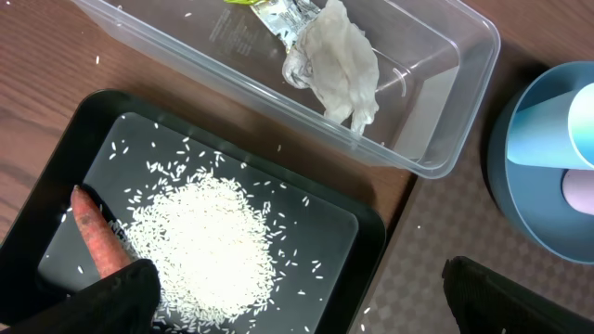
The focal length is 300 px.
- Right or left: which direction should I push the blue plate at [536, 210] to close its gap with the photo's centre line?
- Left
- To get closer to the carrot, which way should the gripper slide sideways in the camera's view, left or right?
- Left
